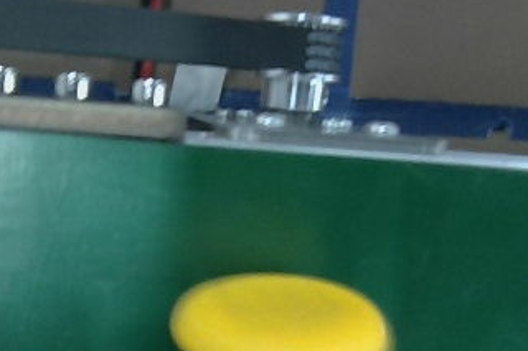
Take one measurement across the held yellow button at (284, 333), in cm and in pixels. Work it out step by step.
Actual size ≈ 4.0 cm
Endpoints: (172, 333), (391, 333)
Apparent size = 391 - 172 = 219 px
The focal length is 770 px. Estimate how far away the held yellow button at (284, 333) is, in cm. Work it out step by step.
Distance = focal length * actual size / apparent size = 770 * 4.0 / 219 = 14.1 cm
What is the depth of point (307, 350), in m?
0.13
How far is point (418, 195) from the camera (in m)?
0.15
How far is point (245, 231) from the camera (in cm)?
15.1
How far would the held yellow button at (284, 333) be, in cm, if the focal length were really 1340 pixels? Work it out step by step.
Distance = focal length * actual size / apparent size = 1340 * 4.0 / 219 = 24.5 cm
